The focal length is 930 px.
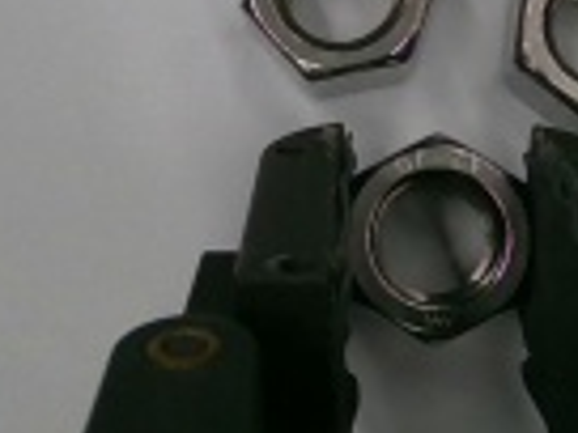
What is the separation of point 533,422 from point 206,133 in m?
0.051

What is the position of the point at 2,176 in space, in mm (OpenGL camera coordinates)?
(-35, 5, -115)

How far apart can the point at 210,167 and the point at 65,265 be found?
21mm

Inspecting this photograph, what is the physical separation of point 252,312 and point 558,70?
0.046m

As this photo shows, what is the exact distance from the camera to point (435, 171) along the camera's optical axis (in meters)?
0.089

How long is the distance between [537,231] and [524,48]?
2.3 centimetres

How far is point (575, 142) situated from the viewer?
8.7 centimetres

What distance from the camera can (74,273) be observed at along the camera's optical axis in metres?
0.114

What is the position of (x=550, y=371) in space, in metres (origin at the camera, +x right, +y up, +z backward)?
(0.023, -0.013, -0.081)

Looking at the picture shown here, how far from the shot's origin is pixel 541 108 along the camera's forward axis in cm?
10.9

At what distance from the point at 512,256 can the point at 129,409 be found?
0.043 m

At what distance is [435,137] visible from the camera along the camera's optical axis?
0.090 meters

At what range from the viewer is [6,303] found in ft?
0.375

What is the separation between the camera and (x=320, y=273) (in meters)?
0.068

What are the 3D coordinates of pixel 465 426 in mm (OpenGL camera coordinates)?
(21, -24, -108)

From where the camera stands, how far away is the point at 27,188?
0.115m

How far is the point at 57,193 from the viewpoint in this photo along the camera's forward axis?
11.5cm
